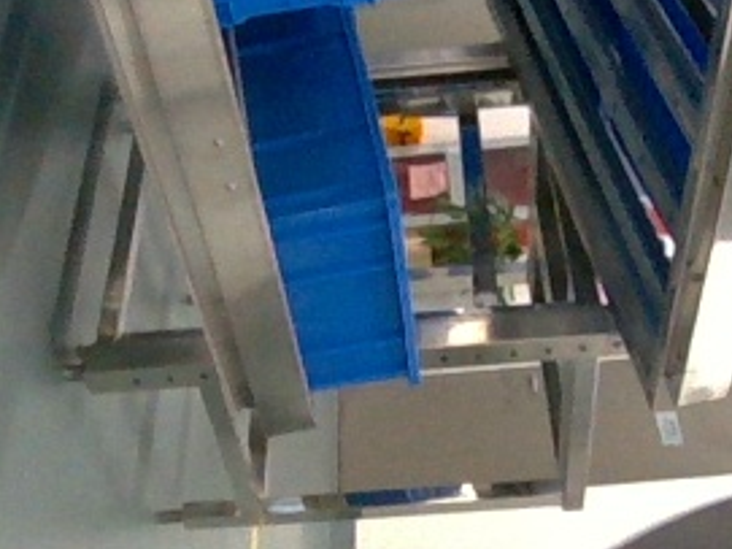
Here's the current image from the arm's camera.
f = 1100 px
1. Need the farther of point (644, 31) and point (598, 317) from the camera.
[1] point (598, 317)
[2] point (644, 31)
1
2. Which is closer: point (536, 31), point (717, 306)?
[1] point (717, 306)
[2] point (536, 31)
1
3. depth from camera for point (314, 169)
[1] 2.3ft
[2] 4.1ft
2
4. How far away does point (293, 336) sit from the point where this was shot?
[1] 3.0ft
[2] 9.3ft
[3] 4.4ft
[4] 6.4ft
3
